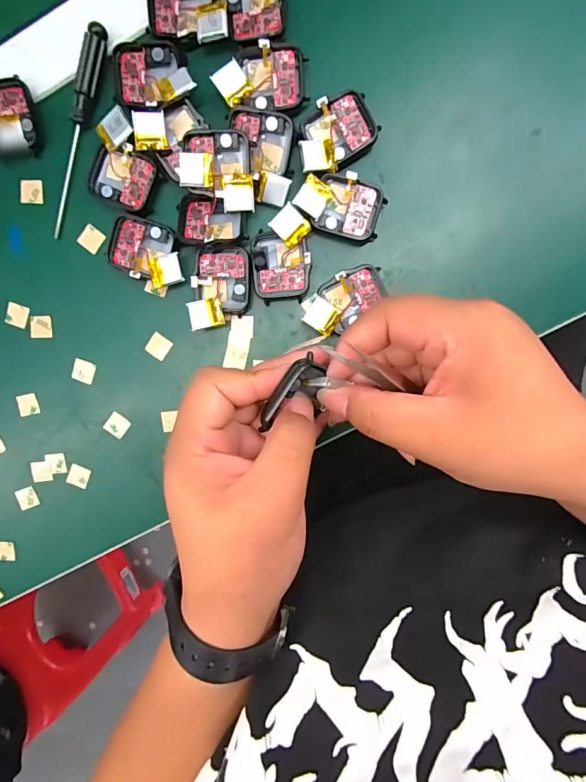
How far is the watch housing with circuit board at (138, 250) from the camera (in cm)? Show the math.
Edge pixels: (112, 232), (172, 251)
Physical span parallel to the image plane ≈ 4.3 cm
Apparent span = √((172 - 112)² + (251 - 232)²) = 63 px
Focal length ≈ 400 px
Depth = focal length · physical span / apparent span = 400 · 4.3 / 63 = 27.3 cm
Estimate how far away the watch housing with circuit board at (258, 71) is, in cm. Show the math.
Edge pixels: (210, 77), (303, 77)
Physical span parallel to the image plane ≈ 5.9 cm
Apparent span = 303 - 210 = 93 px
Depth = focal length · physical span / apparent span = 400 · 5.9 / 93 = 25.4 cm
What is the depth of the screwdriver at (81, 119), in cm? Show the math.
Edge pixels: (99, 23), (55, 239)
Physical span parallel to the image plane ≈ 14.5 cm
Apparent span = √((99 - 55)² + (239 - 23)²) = 220 px
Depth = focal length · physical span / apparent span = 400 · 14.5 / 220 = 26.4 cm
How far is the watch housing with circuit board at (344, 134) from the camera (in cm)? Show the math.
Edge pixels: (316, 102), (371, 148)
Physical span parallel to the image plane ≈ 4.5 cm
Apparent span = √((371 - 316)² + (148 - 102)²) = 72 px
Depth = focal length · physical span / apparent span = 400 · 4.5 / 72 = 25.0 cm
